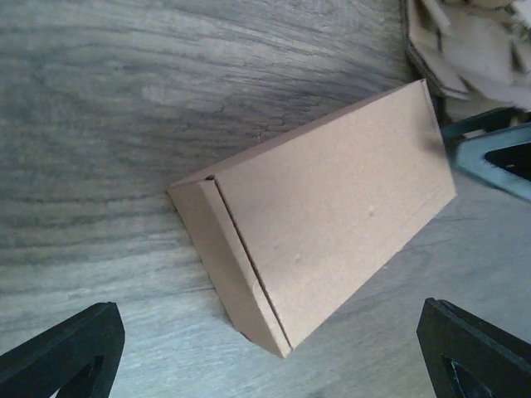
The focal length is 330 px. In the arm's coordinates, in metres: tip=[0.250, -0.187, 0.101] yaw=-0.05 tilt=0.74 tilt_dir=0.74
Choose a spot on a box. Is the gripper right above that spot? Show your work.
Box: pixel (294, 220)
Going straight down, the gripper lands at: (176, 277)
Gap right in the image ≈ 0.041 m
Gap up in the image ≈ 0.030 m
Image right, in the arm's axes = (cos(yaw), sin(yaw)) = (cos(-0.05), sin(-0.05)) = (0.999, -0.050)
Image up, in the arm's axes = (-sin(yaw), cos(yaw)) = (0.050, 0.999)
Move = gap right * image right + gap up * image up = 0.041 * (0.999, -0.050) + 0.030 * (0.050, 0.999) = (0.042, 0.028) m
Target = tip + move = (0.250, -0.187) + (0.042, 0.028) = (0.292, -0.159) m
Length of the move = sqrt(0.042^2 + 0.028^2) = 0.050 m
Lined up (within 0.02 m)? 0.050 >= 0.02, so no
